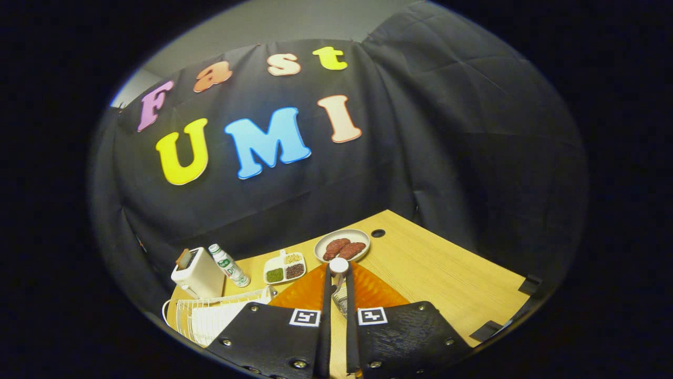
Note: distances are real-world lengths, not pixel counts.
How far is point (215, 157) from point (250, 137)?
19.9 centimetres

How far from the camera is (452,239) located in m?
0.77

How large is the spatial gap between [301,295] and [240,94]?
0.99m

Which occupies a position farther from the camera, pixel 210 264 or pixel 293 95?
pixel 293 95

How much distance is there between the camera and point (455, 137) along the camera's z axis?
2.093 feet

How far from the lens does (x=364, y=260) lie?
19.31 inches

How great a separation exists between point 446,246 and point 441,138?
0.60 metres

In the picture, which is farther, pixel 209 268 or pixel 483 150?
pixel 483 150

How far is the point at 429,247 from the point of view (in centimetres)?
45.4

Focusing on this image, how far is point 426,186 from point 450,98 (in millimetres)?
562

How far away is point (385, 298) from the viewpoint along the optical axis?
0.08 meters

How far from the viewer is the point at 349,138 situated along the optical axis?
86.2 centimetres

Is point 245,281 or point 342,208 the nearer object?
point 245,281

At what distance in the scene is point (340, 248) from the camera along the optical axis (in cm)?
55.4

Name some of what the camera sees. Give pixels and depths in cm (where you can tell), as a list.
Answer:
- spoon [338,268]
- bottle [228,265]: 40.5 cm
- orange plate [379,292]: 9.1 cm
- toaster [196,272]
- wooden table [447,279]: 31.6 cm
- white wire dish rack [196,316]

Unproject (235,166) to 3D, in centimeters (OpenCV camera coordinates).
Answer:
(-48.1, -15.9, 67.0)

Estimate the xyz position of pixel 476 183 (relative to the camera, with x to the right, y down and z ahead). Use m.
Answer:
(0.608, -0.067, 0.599)

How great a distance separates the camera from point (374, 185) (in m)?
0.93
